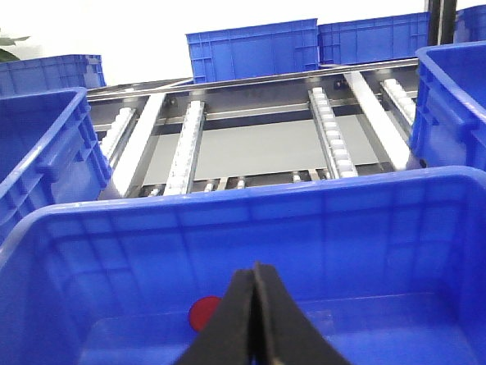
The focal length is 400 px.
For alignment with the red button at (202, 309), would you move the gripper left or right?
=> Left
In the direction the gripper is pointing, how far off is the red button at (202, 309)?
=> Approximately 0.216 metres
